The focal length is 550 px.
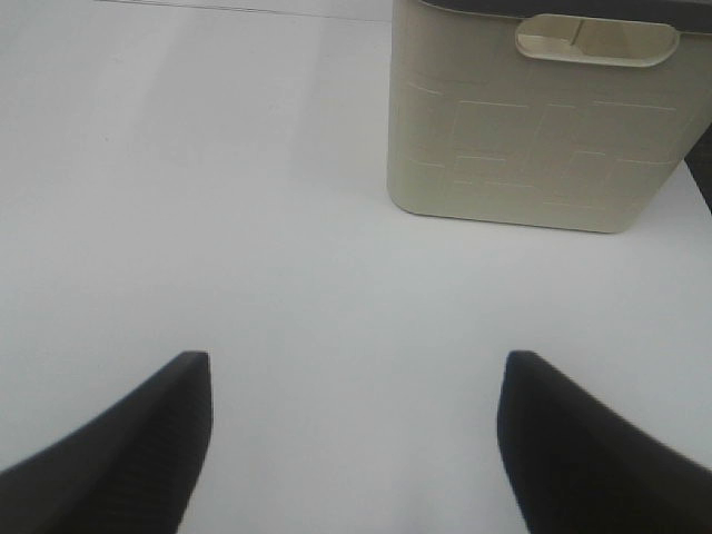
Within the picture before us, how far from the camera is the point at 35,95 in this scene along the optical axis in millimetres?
554

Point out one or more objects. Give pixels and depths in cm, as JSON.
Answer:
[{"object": "bin", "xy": [534, 124], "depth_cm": 37.5}]

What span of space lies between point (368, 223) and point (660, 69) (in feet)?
0.78

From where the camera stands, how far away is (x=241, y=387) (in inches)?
14.96

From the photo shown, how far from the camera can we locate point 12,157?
0.50 m

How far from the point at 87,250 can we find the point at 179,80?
22.9cm

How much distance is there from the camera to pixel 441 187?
1.445 ft

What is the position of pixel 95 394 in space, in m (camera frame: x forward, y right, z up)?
(0.366, -0.170, -0.096)

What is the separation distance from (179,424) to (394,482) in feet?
0.91

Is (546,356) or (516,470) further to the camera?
(546,356)

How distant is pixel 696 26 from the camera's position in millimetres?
300

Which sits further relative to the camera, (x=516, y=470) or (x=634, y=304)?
(x=634, y=304)

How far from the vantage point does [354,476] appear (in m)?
0.35

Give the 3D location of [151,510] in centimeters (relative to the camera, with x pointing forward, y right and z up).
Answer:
(8.8, -3.2, -4.1)

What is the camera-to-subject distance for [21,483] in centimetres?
7.1

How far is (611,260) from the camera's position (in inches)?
18.02

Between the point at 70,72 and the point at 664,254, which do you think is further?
the point at 70,72

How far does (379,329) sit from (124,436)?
335 millimetres
